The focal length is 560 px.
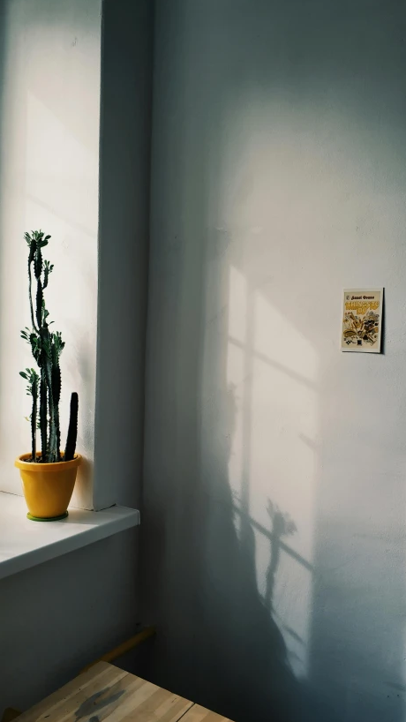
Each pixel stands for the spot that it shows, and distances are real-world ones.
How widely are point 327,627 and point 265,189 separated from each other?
1.35 metres

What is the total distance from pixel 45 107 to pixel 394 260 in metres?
1.26

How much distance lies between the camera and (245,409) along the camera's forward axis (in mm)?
1807

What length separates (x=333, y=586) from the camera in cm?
164

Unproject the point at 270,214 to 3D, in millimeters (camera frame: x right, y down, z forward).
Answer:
(211, -457, 1746)

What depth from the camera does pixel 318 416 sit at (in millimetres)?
1668

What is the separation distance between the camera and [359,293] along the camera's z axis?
1.59 meters

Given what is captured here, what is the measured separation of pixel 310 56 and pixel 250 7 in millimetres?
294

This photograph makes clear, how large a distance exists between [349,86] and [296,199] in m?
0.34

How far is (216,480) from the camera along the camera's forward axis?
73.8 inches

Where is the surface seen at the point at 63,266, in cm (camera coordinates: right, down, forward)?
(-47, -32, 186)

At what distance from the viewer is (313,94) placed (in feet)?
5.47

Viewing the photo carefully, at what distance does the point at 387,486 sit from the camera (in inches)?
61.2

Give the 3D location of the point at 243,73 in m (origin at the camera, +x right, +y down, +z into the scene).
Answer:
(0.13, -0.92, 1.80)

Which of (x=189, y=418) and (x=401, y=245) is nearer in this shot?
(x=401, y=245)

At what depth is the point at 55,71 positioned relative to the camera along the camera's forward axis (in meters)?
1.86

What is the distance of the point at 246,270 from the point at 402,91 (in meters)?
0.66

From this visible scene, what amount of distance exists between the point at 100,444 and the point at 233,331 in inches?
22.6

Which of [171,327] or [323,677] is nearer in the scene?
[323,677]

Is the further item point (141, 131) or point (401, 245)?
point (141, 131)

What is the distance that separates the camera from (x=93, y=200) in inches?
70.4
